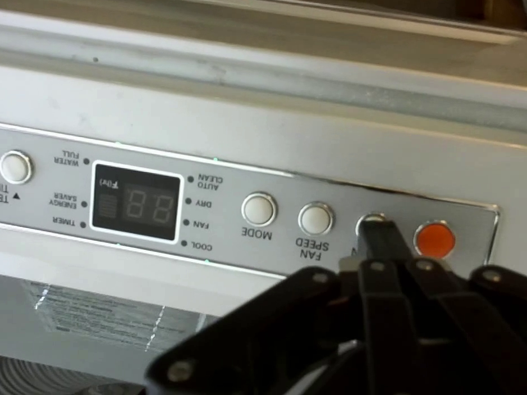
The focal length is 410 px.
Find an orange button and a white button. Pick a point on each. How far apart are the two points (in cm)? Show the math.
Orange button: pixel (435, 240), depth ~ 17.9 cm
White button: pixel (373, 217), depth ~ 18.0 cm
Gap across the image ~ 2.9 cm
Depth gap = 18.0 - 17.9 = 0.1 cm
Total distance = sqrt(gap across the image**2 + depth gap**2) = sqrt(2.9**2 + 0.1**2) = 2.9 cm
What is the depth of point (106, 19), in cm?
19.5
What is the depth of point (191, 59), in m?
0.188
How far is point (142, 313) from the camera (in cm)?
23.6
